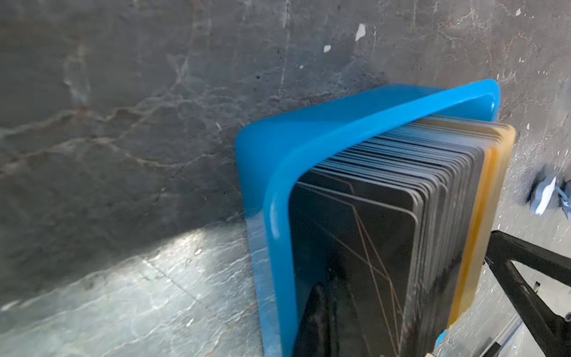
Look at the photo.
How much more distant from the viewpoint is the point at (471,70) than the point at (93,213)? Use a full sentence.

The difference in camera distance, the point at (471,70) minus the point at (93,213), is 6.6 centimeters.

